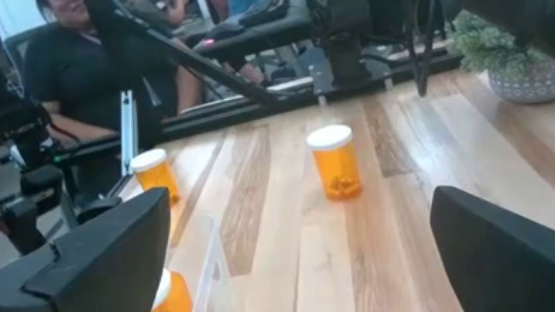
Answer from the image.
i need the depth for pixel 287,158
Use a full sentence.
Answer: The distance between the lens and pixel 287,158 is 24 in.
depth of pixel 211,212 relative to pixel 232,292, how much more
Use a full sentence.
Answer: In this image, pixel 211,212 is behind pixel 232,292 by roughly 5 in.
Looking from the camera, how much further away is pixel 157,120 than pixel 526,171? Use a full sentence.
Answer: Subtracting the depth of pixel 526,171 from that of pixel 157,120 gives 15 in.
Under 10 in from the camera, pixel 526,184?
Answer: nope
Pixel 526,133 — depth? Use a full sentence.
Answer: Pixel 526,133 sits 19 in from the camera.
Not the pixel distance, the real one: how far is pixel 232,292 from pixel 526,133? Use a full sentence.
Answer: Pixel 526,133 lies at a distance from pixel 232,292 of about 13 in.
